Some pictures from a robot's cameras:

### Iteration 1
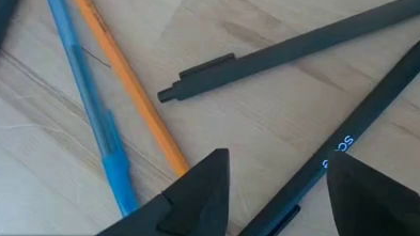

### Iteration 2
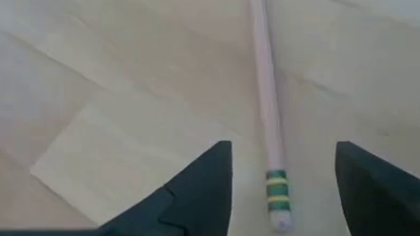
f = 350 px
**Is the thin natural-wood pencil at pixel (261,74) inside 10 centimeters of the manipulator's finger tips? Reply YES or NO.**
YES

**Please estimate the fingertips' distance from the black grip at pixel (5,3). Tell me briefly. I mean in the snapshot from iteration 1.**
Around 18.3 centimeters, I'd say.

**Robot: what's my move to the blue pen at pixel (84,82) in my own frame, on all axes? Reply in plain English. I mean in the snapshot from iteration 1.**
9.9 centimeters left, 0.2 centimeters up and 8.1 centimeters forward in the hand's frame.

